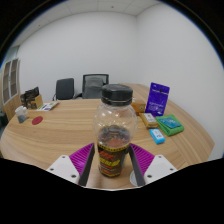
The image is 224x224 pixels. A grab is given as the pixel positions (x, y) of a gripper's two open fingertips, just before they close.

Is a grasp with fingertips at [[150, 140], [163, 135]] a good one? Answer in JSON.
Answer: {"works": true}

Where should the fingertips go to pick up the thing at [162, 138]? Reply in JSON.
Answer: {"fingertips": [[151, 141], [166, 139]]}

